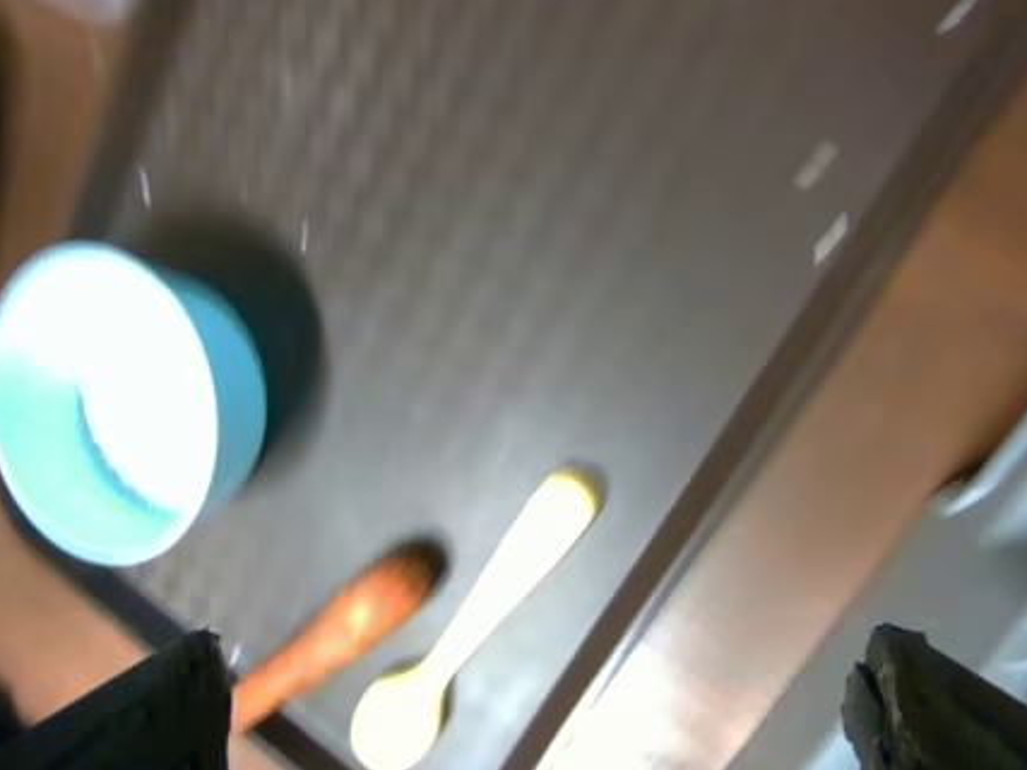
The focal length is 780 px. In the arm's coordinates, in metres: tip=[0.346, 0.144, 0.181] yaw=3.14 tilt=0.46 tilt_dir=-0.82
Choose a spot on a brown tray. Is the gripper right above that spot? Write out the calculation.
Brown tray: at (513, 157)
Spot straight below the gripper: (703, 460)
Gap right in the picture: about -0.069 m
Gap up in the picture: about 0.107 m
Picture right, in the arm's axes = (cos(yaw), sin(yaw)) = (cos(3.14), sin(3.14)) = (-1.000, 0.002)
Picture up, in the arm's axes = (-sin(yaw), cos(yaw)) = (-0.002, -1.000)
Move = gap right * picture right + gap up * picture up = -0.069 * (-1.000, 0.002) + 0.107 * (-0.002, -1.000) = (0.069, -0.107) m
Target = tip + move = (0.346, 0.144) + (0.069, -0.107) = (0.415, 0.037) m
Length of the move = sqrt(0.069^2 + (-0.107)^2) = 0.127 m
Lined up (within 0.02 m)? 0.127 >= 0.02, so no
